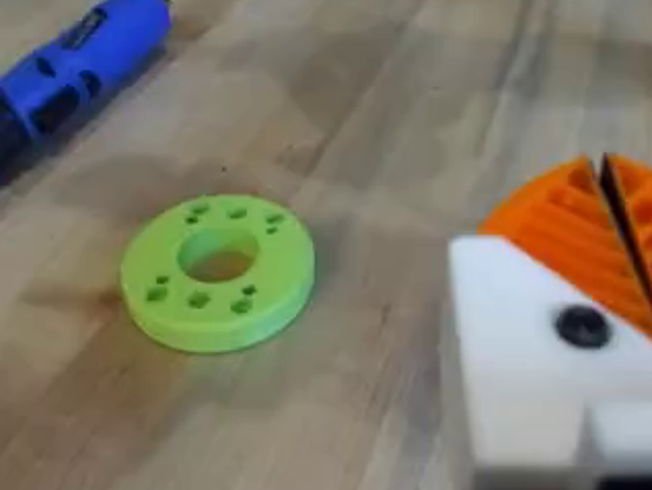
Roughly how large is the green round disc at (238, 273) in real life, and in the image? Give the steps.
True size ≈ 8.8 cm
Opposite edges: (120, 273), (313, 273)
Size in the image = 313 − 120 = 193 px
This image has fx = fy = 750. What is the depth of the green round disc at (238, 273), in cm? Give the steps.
Depth = focal length × true size / size in the image = 750 × 8.8 / 193 = 34.2 cm
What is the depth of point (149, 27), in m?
0.50
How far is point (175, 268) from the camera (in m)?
0.34
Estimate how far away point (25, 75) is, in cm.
42.9
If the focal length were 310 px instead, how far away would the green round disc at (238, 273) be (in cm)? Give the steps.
Depth = focal length × true size / size in the image = 310 × 8.8 / 193 = 14.1 cm
